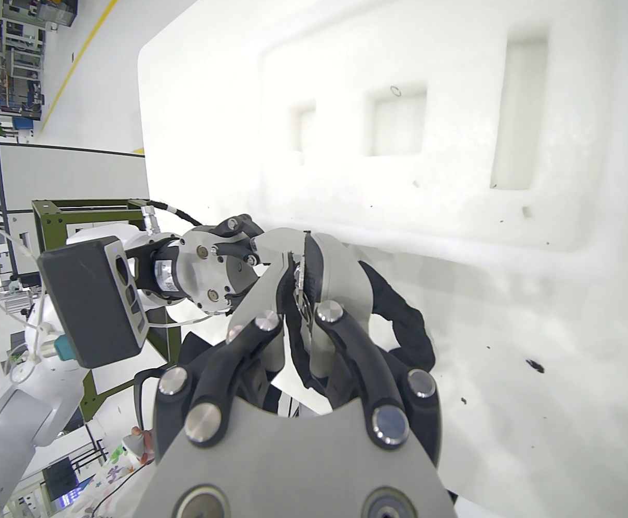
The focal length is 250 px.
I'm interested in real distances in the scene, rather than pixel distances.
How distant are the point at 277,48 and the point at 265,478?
0.327m

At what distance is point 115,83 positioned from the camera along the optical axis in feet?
6.540

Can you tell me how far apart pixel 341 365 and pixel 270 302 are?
35 millimetres

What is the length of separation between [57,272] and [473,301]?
29.0 centimetres

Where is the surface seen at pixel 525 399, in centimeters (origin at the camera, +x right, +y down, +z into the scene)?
(18.7, 12.4, 20.9)

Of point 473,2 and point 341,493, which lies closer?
point 341,493

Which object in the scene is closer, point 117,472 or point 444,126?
point 444,126

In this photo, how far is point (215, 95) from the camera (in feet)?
1.103

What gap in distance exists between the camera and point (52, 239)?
24.03 inches

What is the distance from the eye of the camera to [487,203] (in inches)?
6.65

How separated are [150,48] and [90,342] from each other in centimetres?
55.5

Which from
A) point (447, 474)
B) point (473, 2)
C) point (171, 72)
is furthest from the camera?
point (171, 72)

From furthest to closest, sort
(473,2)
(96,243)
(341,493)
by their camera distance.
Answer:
(473,2) → (96,243) → (341,493)

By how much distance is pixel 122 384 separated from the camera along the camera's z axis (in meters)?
0.867

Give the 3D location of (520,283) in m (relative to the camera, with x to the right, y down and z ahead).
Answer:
(0.167, 0.020, 0.196)

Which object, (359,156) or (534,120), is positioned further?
(359,156)

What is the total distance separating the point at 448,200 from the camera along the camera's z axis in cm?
18.3

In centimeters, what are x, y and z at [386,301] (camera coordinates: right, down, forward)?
(6.2, 3.7, 21.7)

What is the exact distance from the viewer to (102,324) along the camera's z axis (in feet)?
0.408

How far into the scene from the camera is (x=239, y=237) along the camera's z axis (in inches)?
7.77

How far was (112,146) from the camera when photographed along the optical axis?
2.215m

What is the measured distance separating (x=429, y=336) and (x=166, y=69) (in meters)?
0.571

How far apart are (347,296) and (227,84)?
360 millimetres
